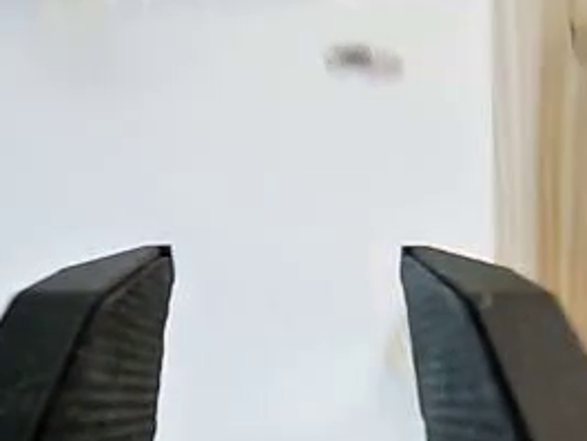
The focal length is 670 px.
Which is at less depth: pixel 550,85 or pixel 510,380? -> pixel 510,380
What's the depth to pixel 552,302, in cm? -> 7.5
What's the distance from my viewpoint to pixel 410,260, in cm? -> 9.9
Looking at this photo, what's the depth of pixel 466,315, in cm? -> 7.3
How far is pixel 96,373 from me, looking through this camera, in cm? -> 6.9
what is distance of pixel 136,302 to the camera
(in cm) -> 8.1
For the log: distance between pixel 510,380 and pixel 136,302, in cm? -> 4.4
